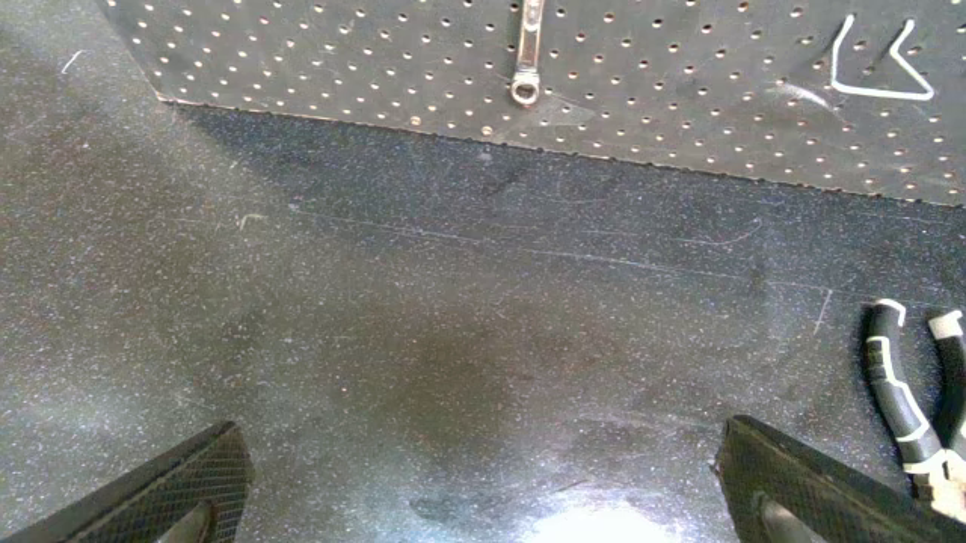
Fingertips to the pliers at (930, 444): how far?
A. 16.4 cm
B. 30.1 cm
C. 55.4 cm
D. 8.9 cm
B. 30.1 cm
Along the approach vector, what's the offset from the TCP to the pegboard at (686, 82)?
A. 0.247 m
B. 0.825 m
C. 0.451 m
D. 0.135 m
A. 0.247 m
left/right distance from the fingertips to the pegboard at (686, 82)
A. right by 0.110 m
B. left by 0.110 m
A. right by 0.110 m
